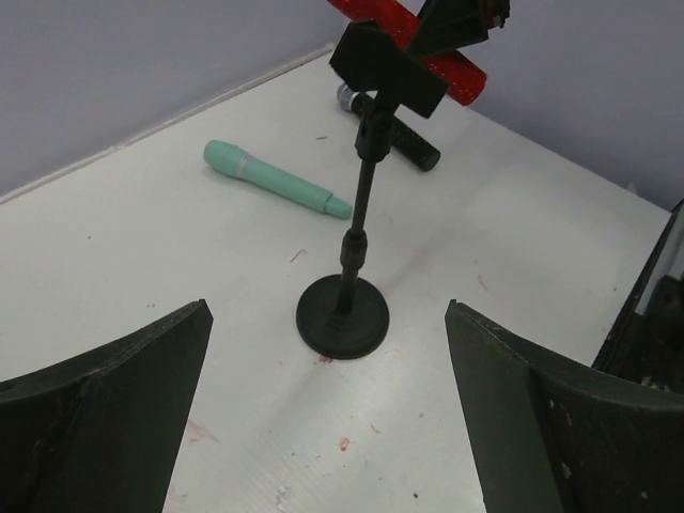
**Is the red microphone left or right of the gripper, and by how much?
A: 0.13m left
B: 0.13m right**
B

**What is the remaining forward travel for the fingers to reach the red microphone?
A: 0.19m
B: 0.63m
C: 0.34m**
C

